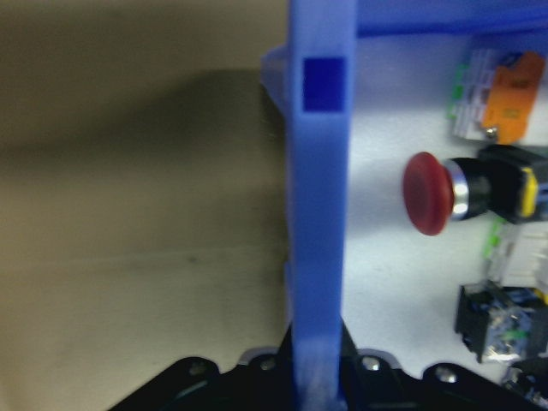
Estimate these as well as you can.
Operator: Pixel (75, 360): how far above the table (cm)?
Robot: Pixel (75, 360) is 0.0 cm above the table.
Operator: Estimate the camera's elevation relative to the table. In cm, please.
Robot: The lens's height over the table is 25.3 cm.
